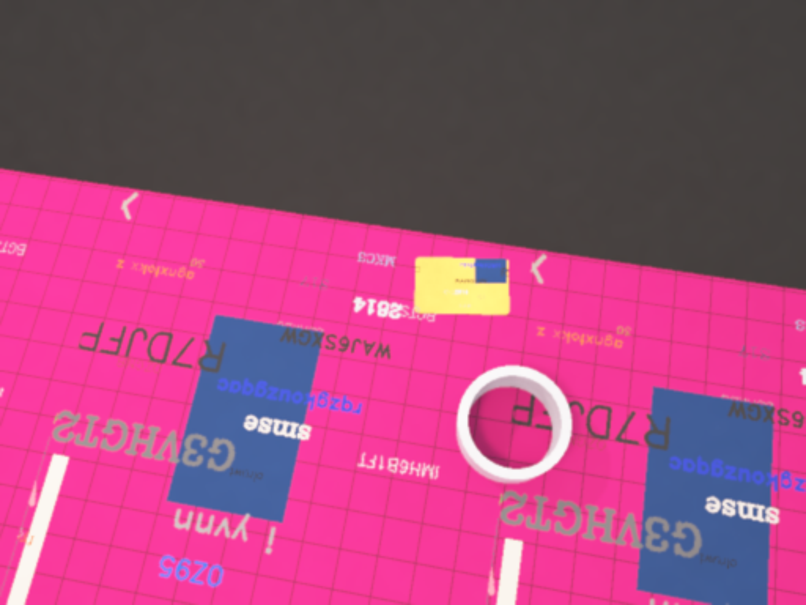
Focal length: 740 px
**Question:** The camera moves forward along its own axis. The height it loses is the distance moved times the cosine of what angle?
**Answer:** 18°

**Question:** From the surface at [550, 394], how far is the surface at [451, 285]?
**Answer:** 5.6 inches

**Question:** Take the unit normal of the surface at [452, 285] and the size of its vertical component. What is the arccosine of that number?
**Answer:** 0°

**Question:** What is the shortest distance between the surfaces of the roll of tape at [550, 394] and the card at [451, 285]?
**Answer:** 2.3 inches

